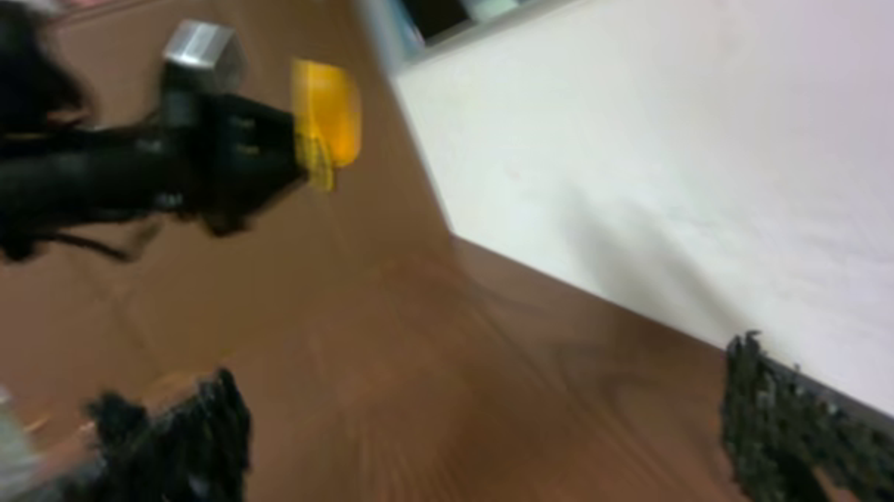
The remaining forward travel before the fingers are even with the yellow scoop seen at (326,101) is 8.3 inches.
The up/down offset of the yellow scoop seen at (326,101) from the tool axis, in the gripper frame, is 1.0 inches up.
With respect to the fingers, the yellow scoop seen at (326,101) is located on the left.
